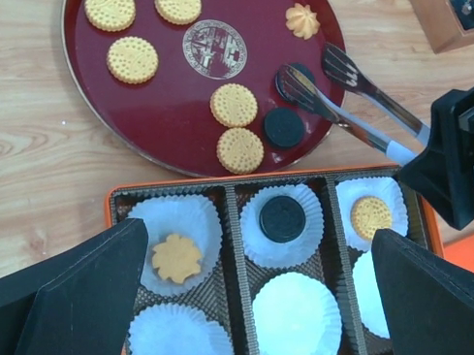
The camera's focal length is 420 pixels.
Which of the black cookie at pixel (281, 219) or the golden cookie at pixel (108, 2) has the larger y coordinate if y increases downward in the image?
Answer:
the black cookie
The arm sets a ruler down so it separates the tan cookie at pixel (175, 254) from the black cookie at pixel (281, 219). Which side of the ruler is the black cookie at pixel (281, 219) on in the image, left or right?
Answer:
right
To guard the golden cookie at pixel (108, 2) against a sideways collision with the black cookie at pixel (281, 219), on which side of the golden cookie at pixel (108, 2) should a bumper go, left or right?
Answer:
right
